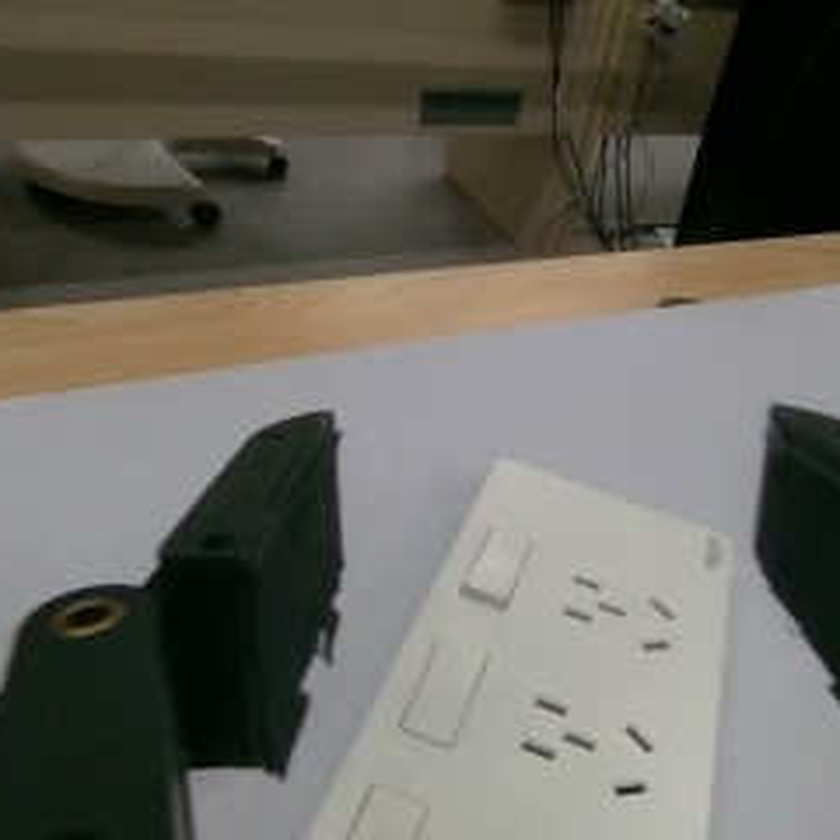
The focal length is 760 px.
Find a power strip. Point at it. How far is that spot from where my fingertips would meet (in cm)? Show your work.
Where the fingertips would meet: pixel (538, 470), depth ≈ 11.4 cm
Power strip: pixel (554, 666), depth ≈ 20.3 cm
Forward = object depth - fingertip depth = 20.3 - 11.4 = 8.9 cm
Right of the fingertips ≈ 1.2 cm
Down from the fingertips ≈ 5.8 cm
Straight-line distance = √(forward² + right² + down²) = √(8.9² + 1.2² + 5.8²) = 10.7 cm
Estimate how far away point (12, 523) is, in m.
0.24
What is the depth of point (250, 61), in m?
1.21
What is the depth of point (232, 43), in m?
1.19
